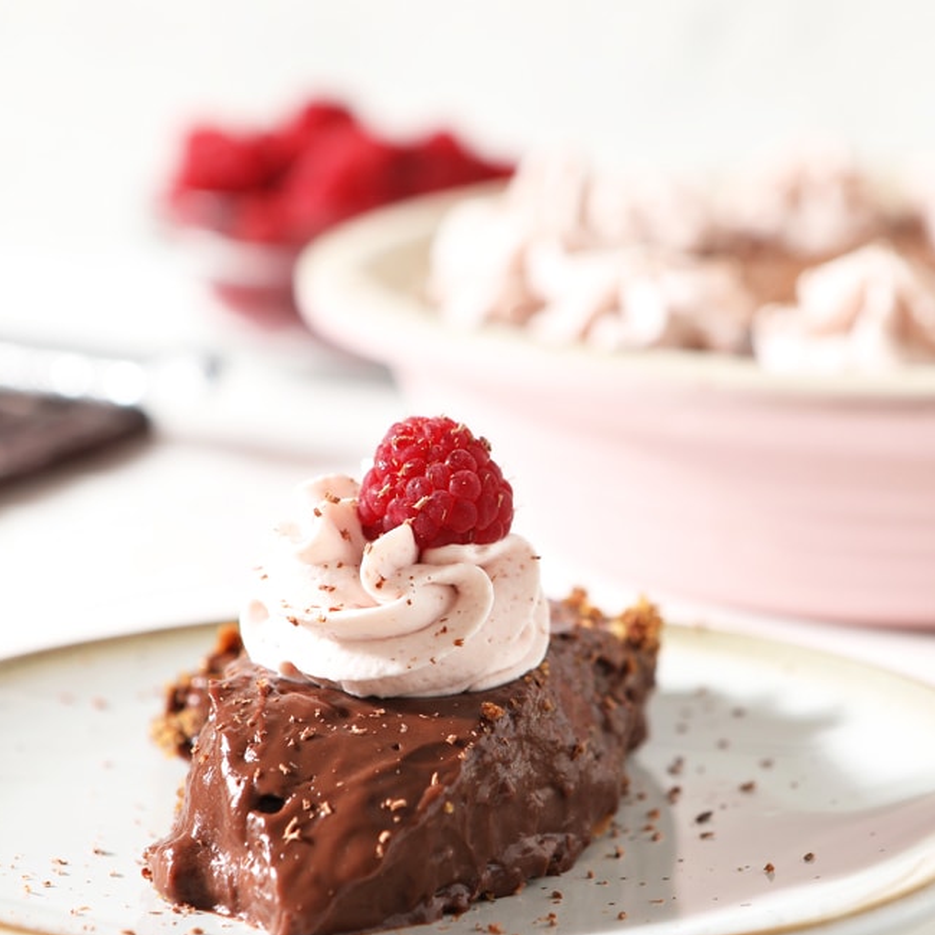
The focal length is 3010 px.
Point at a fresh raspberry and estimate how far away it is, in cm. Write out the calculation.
Location: (434, 486)
Edge pixels: (366, 468), (512, 506)
Apparent size = sqrt((512 - 366)**2 + (506 - 468)**2) = 151 px
True size ~ 2.2 cm
Distance = focal length * true size / apparent size = 3010 * 2.2 / 151 = 43.9 cm
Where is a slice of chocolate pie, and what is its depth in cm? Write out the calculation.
Location: (399, 709)
Edge pixels: (228, 911), (529, 548)
Apparent size = sqrt((529 - 228)**2 + (911 - 548)**2) = 472 px
True size ~ 6.9 cm
Distance = focal length * true size / apparent size = 3010 * 6.9 / 472 = 44.0 cm
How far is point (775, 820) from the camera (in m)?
0.449
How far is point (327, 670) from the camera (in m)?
0.439
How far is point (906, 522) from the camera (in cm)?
57.4
